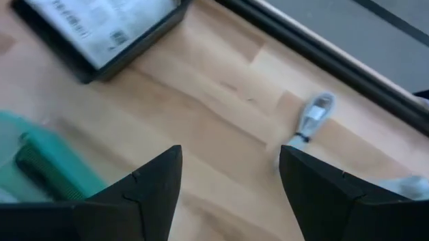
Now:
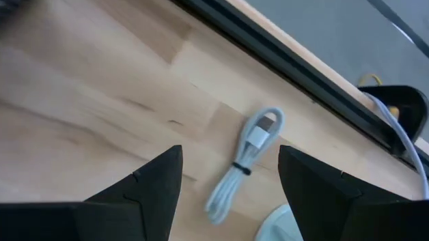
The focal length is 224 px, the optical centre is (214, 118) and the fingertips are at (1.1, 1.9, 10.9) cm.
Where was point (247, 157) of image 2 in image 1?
[307, 129]
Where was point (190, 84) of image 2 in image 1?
[263, 76]
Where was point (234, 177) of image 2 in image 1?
[297, 141]
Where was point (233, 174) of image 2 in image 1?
[295, 142]
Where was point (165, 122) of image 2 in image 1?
[246, 100]
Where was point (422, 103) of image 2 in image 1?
out of view
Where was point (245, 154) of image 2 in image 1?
[305, 127]
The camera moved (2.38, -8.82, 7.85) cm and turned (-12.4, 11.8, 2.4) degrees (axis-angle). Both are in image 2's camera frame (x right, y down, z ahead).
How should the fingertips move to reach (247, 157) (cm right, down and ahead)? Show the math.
Match in image 1: (307, 129)
Lens distortion: small
Without the rotation = (307, 129) rotated by (12.4, -11.8, -2.4) degrees = (257, 78)
Disparity in y = 78 - 157 = -79 px
Pixels from centre = 78 - 118 = -40 px
Depth = (focal length · move down - pixels from centre · move ahead) / disparity = (224 · (-8.82) - (-40) · 7.85) / (-79) = (-1975.68 - (-314)) / (-79) = -1661.68 / (-79) = 21.0 cm
Right of the camera = (x - centre x) · depth / focal length = (247 - 214) · 21.0 / 224 = 3.1 cm
Down from the camera = (y - centre y) · depth / focal length = (157 - 118) · 21.0 / 224 = 3.7 cm
Offset = (right, down, depth) - fingertips = (3.1, 3.7, 21.0) - (1.1, 1.9, 10.9) = (2.0, 1.8, 10.1) cm
Would the fingertips close on that exact spot? no
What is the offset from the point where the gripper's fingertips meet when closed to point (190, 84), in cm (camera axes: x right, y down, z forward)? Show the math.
Match in image 1: (263, 76)
Lens distortion: small
Without the rotation = (263, 76) rotated by (12.4, -11.8, -2.4) degrees = (215, 23)
Disparity in y = 23 - 84 = -61 px
Pixels from centre = 23 - 118 = -95 px
Depth = (focal length · move down - pixels from centre · move ahead) / disparity = (224 · (-8.82) - (-95) · 7.85) / (-61) = (-1975.68 - (-745.75)) / (-61) = -1229.93 / (-61) = 20.2 cm
Right of the camera = (x - centre x) · depth / focal length = (190 - 214) · 20.2 / 224 = -2.2 cm
Down from the camera = (y - centre y) · depth / focal length = (84 - 118) · 20.2 / 224 = -3.1 cm
Offset = (right, down, depth) - fingertips = (-2.2, -3.1, 20.2) - (1.1, 1.9, 10.9) = (-3.3, -5.0, 9.3) cm
Would the fingertips close on that exact spot? no
